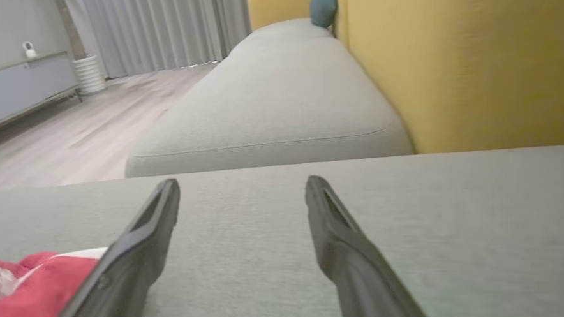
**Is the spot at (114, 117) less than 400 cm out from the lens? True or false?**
true

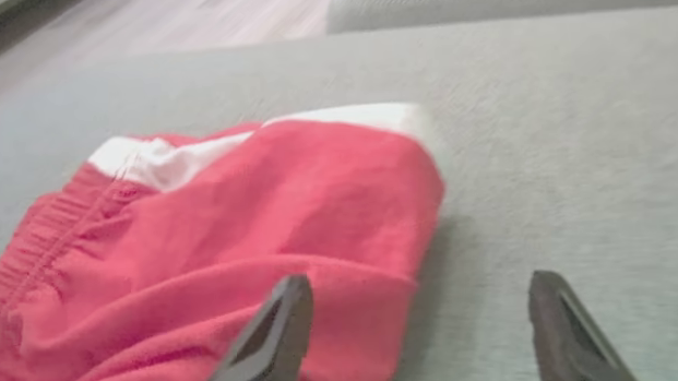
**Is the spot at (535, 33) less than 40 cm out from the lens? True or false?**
true

